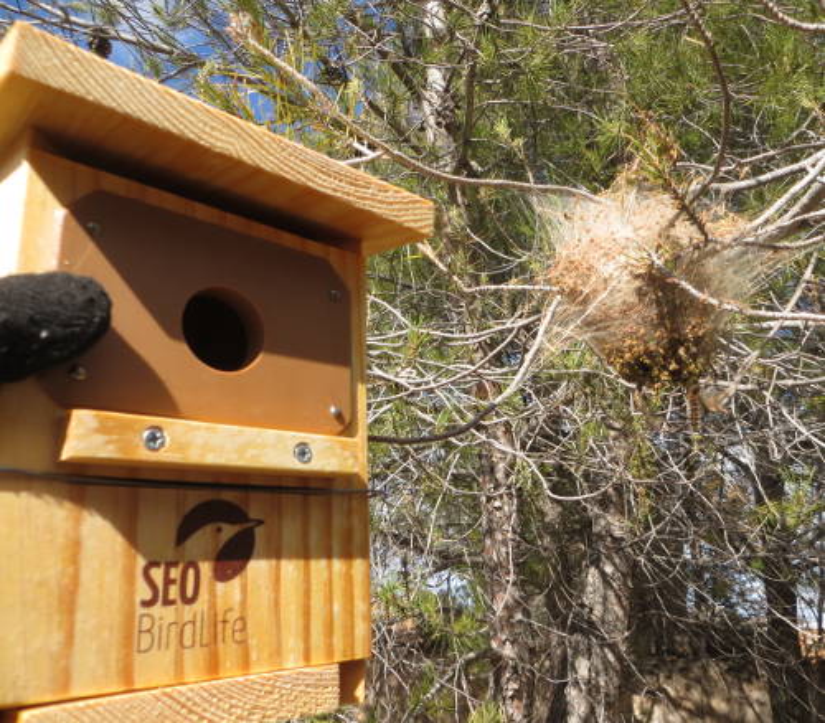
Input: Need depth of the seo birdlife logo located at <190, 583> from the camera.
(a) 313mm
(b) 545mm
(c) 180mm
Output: (b)
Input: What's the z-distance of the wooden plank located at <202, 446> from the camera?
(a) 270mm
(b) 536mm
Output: (b)
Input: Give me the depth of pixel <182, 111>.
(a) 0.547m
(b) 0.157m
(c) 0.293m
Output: (a)
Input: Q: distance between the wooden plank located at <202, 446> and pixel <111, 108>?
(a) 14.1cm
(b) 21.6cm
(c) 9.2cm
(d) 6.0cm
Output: (a)
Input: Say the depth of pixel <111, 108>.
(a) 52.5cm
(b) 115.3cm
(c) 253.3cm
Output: (a)
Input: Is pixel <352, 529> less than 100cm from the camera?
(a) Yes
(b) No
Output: (a)
